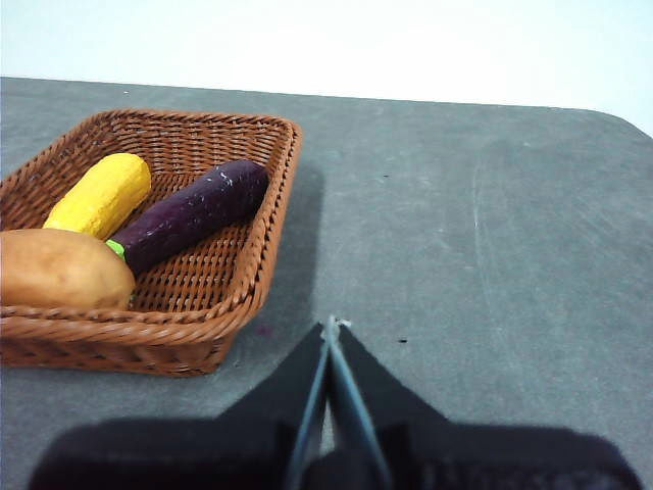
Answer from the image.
Question: If a wiper moved leftward across the whole photo, which would it pass later, the dark purple eggplant or the potato?
Answer: the potato

Question: If sunlight bounced off a mirror at the dark purple eggplant and landed on the potato, which way in the frame would the reflected light travel, right or left?
Answer: left

Question: If a photographer sorted just the dark purple eggplant and the potato into near and far layers, would the dark purple eggplant go in the background or the foreground?
Answer: the background

